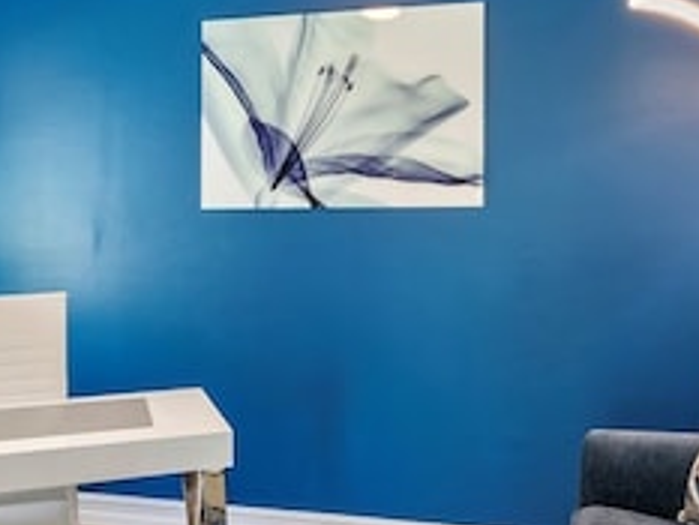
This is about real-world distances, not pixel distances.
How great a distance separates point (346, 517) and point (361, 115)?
1.55 m

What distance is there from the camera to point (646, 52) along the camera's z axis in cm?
283

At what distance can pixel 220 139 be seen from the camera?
335 cm

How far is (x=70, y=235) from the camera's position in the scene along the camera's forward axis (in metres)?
3.62

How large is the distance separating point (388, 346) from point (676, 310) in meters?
1.06

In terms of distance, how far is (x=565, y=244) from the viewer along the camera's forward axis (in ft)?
9.73

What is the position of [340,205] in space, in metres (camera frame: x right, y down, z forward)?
(-0.03, -0.23, 3.22)

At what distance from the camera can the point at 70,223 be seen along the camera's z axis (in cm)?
362

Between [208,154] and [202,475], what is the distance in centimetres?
153

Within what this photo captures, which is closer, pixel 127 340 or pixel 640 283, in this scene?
pixel 640 283

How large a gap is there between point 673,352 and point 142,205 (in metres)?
2.18

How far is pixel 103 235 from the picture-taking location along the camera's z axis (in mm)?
3571

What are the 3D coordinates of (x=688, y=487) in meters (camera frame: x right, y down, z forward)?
(0.92, 0.60, 2.23)

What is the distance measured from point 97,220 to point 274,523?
1454mm

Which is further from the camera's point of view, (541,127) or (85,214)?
(85,214)

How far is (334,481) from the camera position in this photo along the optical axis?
3292 mm

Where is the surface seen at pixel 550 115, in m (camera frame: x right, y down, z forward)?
(0.74, -0.54, 2.95)

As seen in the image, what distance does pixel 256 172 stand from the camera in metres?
3.30

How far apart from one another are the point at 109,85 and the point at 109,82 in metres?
0.01

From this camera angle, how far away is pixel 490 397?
10.1ft

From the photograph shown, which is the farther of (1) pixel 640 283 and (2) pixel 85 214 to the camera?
(2) pixel 85 214
